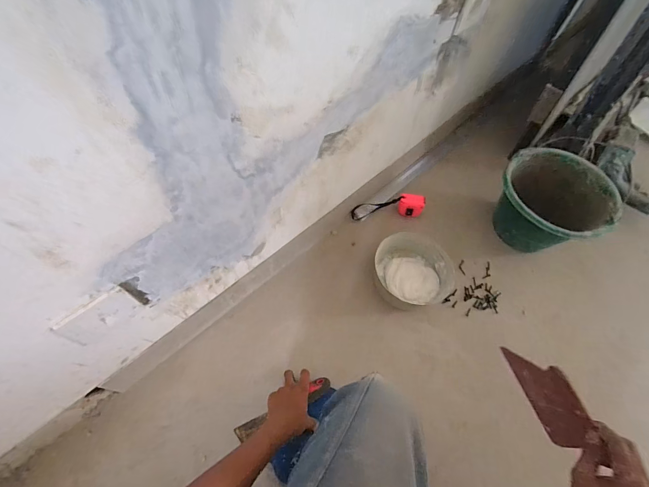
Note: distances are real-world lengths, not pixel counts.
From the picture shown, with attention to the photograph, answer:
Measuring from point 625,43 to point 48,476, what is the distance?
1.52m

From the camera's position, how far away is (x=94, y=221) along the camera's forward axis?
1.139 feet

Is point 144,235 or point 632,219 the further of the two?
point 632,219

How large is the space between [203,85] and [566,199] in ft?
3.03

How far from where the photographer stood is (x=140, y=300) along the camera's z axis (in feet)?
1.62

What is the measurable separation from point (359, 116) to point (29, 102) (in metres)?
0.47

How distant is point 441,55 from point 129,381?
0.93 meters

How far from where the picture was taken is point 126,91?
0.29 metres

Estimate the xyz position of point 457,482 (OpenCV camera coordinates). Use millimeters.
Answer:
(263, 471, 634)

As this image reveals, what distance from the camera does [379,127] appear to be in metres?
0.67

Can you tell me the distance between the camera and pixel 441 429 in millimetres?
680

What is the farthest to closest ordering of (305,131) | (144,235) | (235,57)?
(305,131) → (144,235) → (235,57)

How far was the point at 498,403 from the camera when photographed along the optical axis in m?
0.72

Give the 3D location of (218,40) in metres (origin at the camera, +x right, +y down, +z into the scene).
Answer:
(-0.103, -0.197, 0.313)

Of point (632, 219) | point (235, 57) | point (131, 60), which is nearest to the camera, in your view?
point (131, 60)

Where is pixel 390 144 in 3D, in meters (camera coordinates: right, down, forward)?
(0.160, -0.242, 0.785)

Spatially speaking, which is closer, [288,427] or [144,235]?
[144,235]

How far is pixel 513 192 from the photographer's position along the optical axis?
2.530 ft

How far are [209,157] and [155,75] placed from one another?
0.12 meters

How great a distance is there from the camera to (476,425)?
69.4cm

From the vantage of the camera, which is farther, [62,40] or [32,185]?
[32,185]

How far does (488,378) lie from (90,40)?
876 mm

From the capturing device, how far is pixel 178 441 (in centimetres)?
61.6
